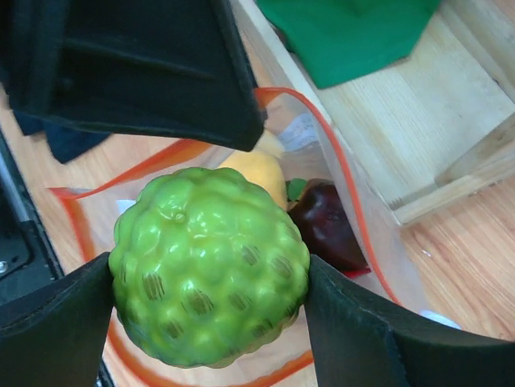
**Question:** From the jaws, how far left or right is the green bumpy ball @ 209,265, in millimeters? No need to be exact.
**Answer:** About 2mm right.

